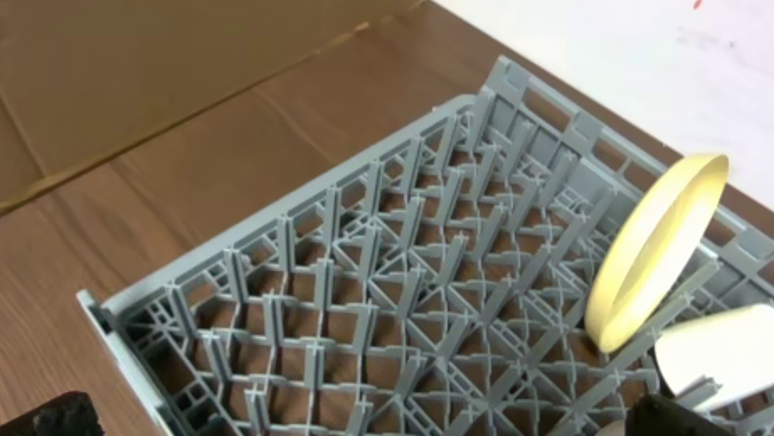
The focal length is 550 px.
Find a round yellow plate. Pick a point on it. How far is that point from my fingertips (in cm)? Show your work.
Where the fingertips would meet: pixel (351, 426), depth ≈ 9.5 cm
Round yellow plate: pixel (628, 268), depth ≈ 38.8 cm
Ahead = object depth - fingertip depth = 38.8 - 9.5 = 29.3 cm
Right of the fingertips ≈ 19.4 cm
Down from the fingertips ≈ -0.8 cm
Total distance = √(ahead² + right² + down²) = √(29.3² + 19.4² + (-0.8)²) = 35.1 cm
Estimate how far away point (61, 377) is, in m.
0.471
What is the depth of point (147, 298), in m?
0.466
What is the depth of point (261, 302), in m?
0.504
